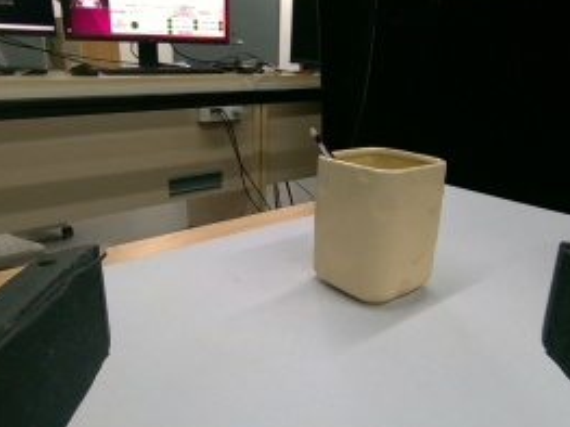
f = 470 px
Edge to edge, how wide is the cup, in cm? 9.6 cm
